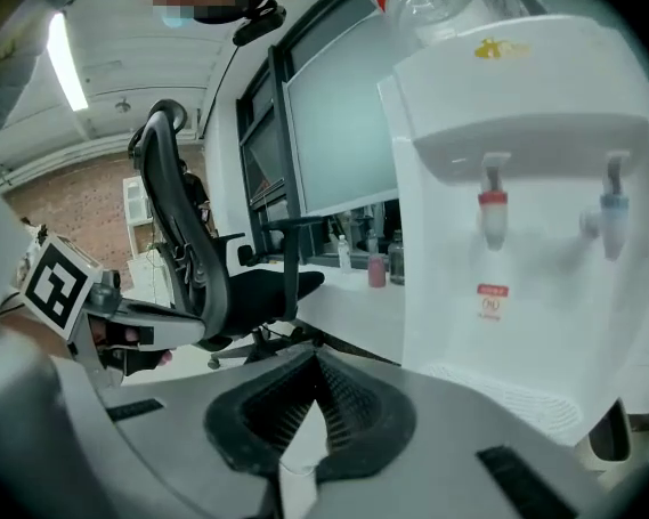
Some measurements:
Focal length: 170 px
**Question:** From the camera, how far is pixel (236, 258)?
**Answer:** 190.0 cm.

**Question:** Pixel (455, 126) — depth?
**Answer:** 10.7 cm.

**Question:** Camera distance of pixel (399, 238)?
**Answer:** 66.3 cm.

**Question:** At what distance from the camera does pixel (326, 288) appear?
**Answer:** 79.8 cm.

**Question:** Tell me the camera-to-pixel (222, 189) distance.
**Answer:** 168.3 cm.

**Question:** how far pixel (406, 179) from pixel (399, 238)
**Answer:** 54.4 cm.

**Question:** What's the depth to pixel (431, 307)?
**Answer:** 18.1 cm.

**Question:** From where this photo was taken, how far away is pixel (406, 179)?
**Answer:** 16.4 cm.

